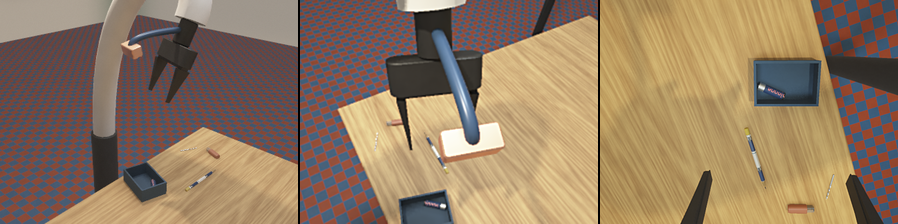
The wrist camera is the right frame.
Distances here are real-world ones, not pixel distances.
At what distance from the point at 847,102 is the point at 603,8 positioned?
45.13 inches

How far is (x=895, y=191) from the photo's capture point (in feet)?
4.29

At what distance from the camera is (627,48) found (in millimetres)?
394

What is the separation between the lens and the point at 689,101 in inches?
16.21

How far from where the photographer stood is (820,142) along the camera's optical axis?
0.41m

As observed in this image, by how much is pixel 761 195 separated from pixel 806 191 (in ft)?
0.31

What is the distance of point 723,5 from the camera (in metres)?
0.36

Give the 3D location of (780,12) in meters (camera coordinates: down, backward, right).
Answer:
(-0.167, -0.358, 0.053)

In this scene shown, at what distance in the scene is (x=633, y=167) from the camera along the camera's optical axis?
1.507ft

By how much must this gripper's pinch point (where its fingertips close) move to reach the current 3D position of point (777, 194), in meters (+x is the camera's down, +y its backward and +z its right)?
(0.136, -0.326, 0.043)

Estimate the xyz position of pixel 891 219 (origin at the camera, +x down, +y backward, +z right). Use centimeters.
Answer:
(71.1, -136.6, 94.6)

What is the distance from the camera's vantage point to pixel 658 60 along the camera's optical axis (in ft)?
1.30

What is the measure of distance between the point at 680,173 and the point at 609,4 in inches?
13.10

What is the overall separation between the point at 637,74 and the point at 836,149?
0.40 m

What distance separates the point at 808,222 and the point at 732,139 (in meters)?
0.25

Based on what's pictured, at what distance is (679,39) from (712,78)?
0.09m

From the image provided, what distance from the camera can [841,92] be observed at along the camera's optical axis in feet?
3.85

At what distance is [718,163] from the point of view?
44.2 centimetres

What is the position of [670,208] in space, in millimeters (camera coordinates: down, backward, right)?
(212, -481, -171)
